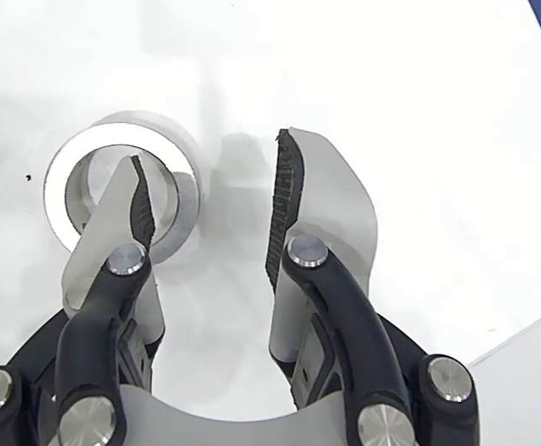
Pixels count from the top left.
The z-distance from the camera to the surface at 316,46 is 134 mm.
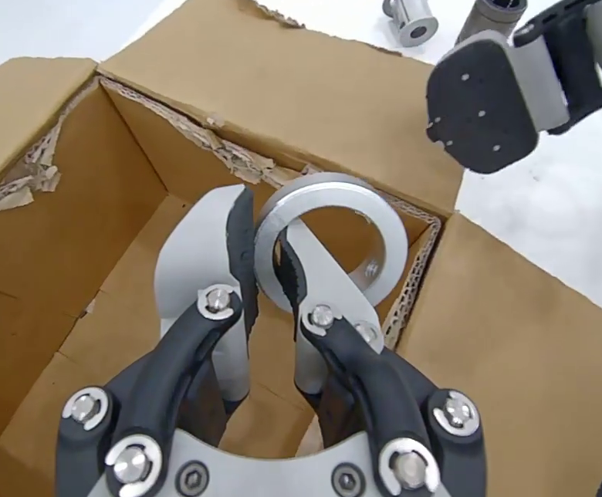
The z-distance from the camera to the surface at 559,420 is 172 mm.
